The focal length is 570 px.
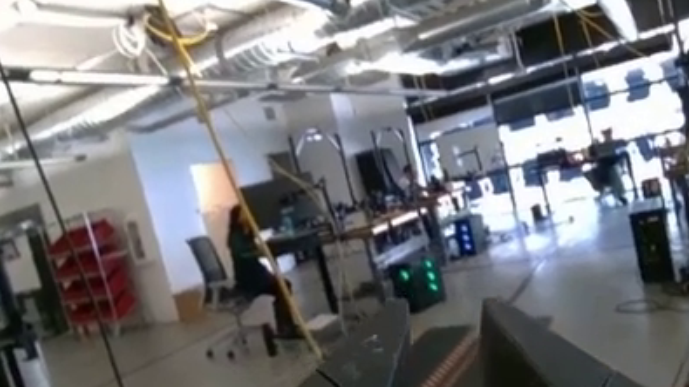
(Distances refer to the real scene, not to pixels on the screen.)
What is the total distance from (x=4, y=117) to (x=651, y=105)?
5.943 metres

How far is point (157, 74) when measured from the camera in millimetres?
5305

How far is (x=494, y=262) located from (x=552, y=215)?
722 millimetres

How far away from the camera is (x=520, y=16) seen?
524.7 cm

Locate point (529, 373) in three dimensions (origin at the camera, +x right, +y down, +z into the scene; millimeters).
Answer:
(25, 24, 73)

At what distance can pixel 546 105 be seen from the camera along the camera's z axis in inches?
213.41

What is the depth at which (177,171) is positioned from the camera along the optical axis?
19.747 ft

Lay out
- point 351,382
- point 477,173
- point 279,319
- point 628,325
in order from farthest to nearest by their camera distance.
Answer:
point 477,173 > point 279,319 > point 628,325 > point 351,382

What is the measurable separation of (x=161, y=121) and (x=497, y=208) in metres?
3.511

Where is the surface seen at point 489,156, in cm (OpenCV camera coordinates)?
(142.3, -36.5, 548.1)

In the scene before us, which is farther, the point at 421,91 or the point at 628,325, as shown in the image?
the point at 421,91

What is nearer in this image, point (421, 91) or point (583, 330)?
point (583, 330)

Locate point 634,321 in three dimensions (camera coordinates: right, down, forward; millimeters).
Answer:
(1715, 756, 3164)

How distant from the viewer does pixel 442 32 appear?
17.755ft

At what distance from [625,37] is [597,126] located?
873mm

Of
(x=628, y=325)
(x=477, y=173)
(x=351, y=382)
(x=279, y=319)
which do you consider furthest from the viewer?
(x=477, y=173)

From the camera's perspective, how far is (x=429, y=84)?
5749 mm

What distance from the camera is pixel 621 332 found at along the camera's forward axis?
3.068 m

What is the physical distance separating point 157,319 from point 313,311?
1922 millimetres

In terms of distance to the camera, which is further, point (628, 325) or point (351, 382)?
point (628, 325)

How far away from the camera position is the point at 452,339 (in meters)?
3.666

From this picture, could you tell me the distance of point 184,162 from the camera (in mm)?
6043

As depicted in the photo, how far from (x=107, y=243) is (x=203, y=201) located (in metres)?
1.057
